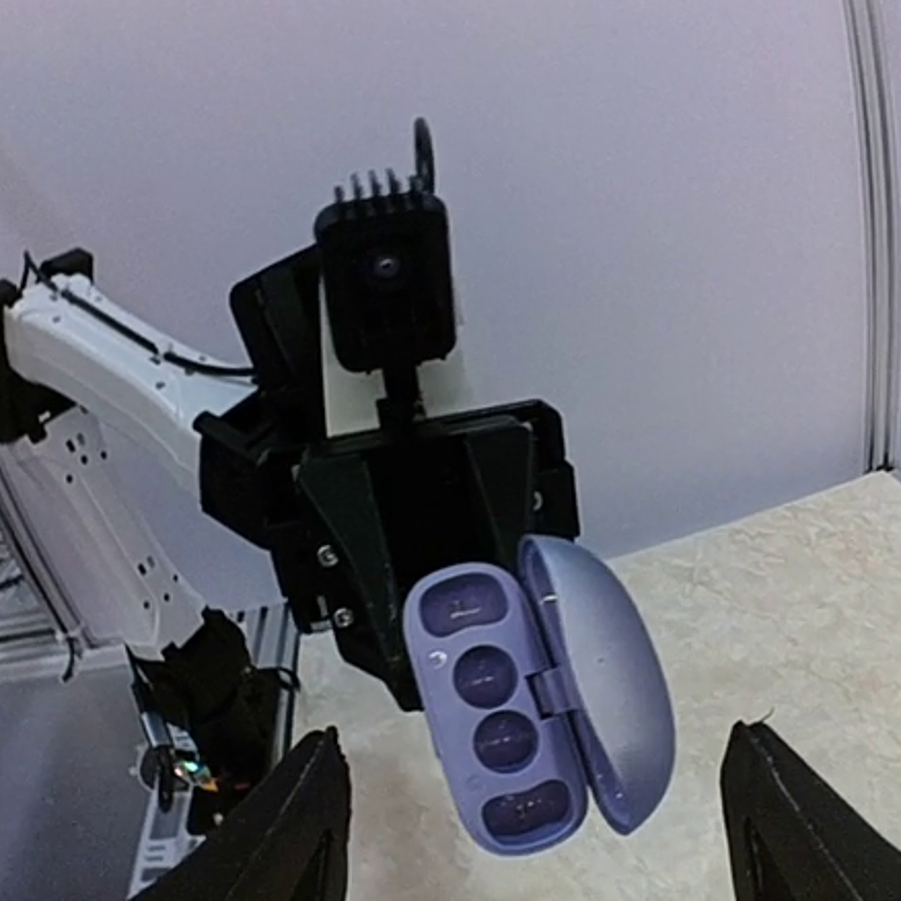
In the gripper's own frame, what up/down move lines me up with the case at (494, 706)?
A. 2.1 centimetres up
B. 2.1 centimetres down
B.
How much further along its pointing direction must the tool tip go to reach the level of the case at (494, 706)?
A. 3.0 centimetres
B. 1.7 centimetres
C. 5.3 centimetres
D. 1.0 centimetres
A.
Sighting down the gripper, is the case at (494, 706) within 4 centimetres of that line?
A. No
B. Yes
B.
